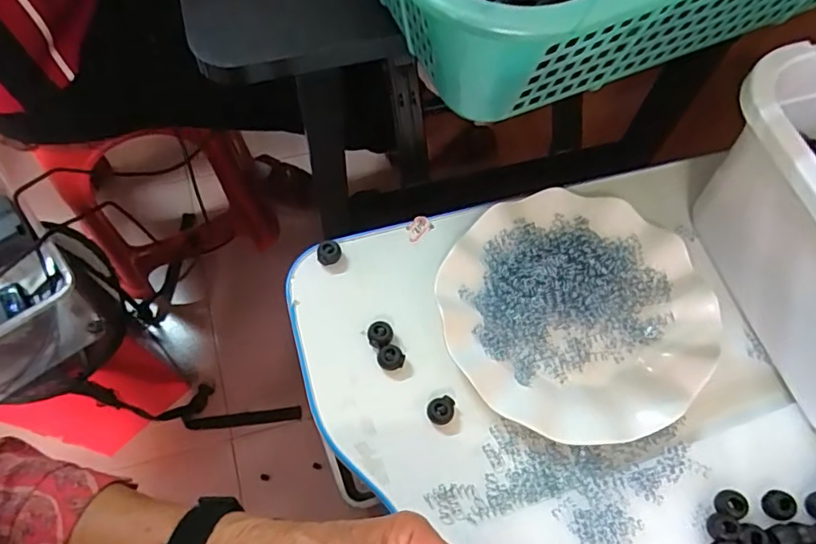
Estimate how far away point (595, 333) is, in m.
0.371
